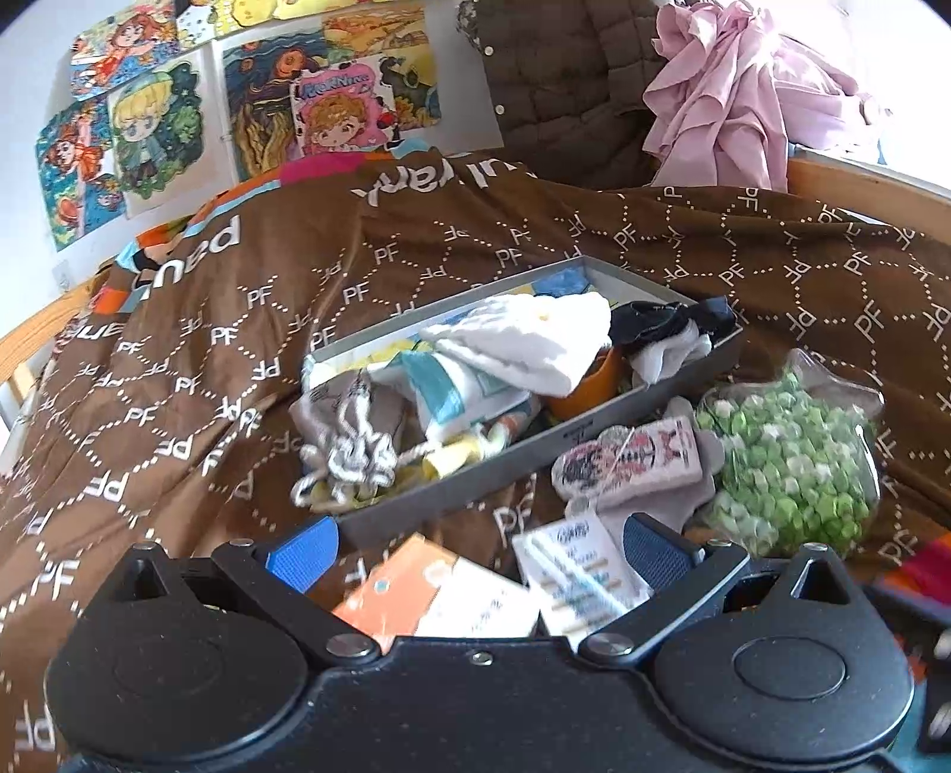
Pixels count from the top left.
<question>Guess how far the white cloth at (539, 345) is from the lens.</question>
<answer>Around 0.278 meters.</answer>
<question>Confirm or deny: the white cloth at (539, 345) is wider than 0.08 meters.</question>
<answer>yes</answer>
